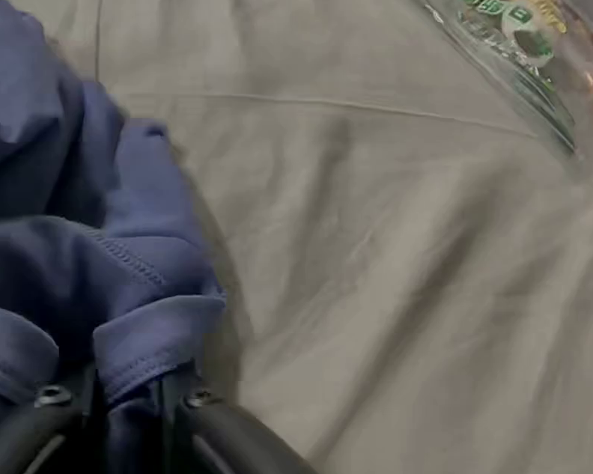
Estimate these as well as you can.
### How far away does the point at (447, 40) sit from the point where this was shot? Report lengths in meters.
Approximately 0.314 m.

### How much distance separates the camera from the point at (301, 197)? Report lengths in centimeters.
Maybe 17.1 cm.

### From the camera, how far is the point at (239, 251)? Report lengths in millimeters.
The point at (239, 251) sits about 148 mm away.

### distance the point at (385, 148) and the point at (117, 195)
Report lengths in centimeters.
The distance is about 13.2 cm.

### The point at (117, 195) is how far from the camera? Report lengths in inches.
Looks like 5.1 in.

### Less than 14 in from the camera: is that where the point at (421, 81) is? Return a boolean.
true

